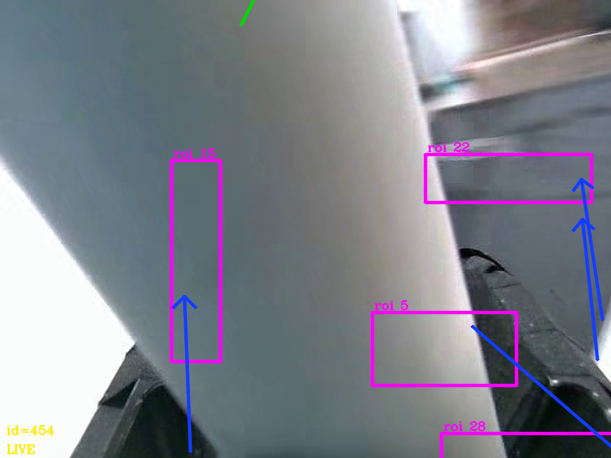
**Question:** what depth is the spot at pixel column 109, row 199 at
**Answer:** Its depth is about 6 cm.

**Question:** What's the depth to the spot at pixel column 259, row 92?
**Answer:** It's 6 cm away.

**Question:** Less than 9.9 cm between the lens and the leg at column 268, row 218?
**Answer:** Yes

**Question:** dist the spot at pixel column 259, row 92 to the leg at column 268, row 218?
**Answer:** roughly 2 cm

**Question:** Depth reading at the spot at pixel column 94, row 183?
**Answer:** Approximately 6 cm.

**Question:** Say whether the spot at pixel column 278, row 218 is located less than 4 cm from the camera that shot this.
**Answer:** No

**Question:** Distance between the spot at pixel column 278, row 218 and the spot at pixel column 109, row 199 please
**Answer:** Close to 3 cm.

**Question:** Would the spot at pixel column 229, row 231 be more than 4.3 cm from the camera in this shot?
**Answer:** Yes

